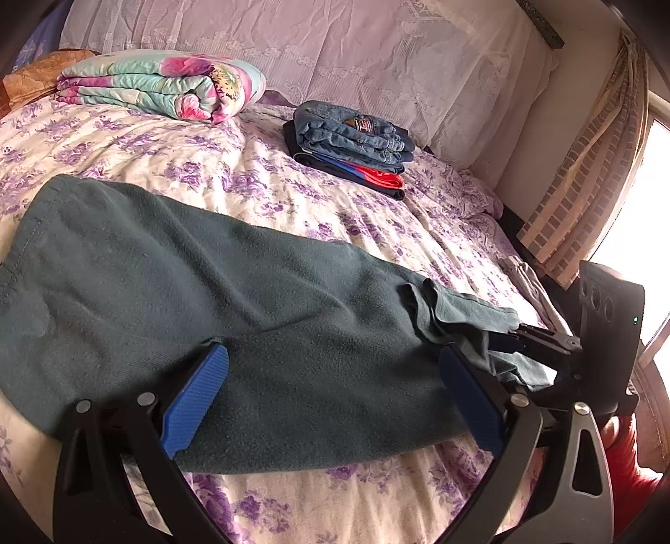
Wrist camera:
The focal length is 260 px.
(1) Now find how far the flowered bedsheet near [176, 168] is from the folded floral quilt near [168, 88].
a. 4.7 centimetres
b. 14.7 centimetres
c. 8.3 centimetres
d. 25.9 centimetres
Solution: d
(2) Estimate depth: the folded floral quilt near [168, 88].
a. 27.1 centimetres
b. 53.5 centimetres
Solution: a
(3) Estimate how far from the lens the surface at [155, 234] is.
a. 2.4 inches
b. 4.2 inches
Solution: b
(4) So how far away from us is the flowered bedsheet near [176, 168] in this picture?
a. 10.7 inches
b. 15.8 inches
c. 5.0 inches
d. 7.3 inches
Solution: d
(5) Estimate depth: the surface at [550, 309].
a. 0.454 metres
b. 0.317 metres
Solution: a
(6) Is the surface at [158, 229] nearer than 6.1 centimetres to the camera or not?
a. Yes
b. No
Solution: b
